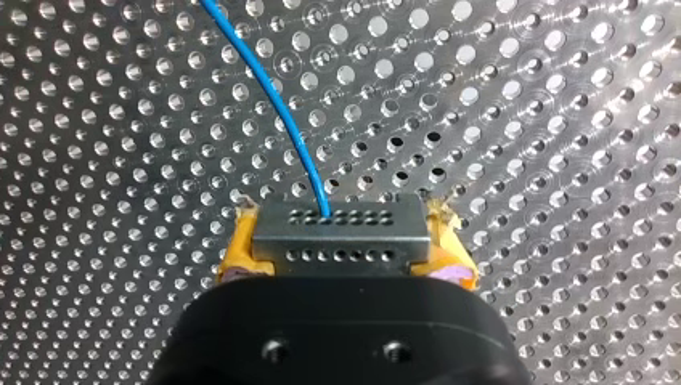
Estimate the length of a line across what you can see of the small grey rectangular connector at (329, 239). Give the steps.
Actual size: about 4.3 cm
Endpoints: (252, 243), (427, 234)
Size in the image = sqrt((427 - 252)^2 + (243 - 234)^2) = 175 px
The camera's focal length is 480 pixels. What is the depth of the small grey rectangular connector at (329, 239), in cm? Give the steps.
Depth = focal length * actual size / size in the image = 480 * 4.3 / 175 = 11.8 cm
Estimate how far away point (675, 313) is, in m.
0.27
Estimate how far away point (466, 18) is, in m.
0.23
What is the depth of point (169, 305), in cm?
34.3
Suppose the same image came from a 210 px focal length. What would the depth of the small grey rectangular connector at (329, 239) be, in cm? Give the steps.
Depth = focal length * actual size / size in the image = 210 * 4.3 / 175 = 5.2 cm
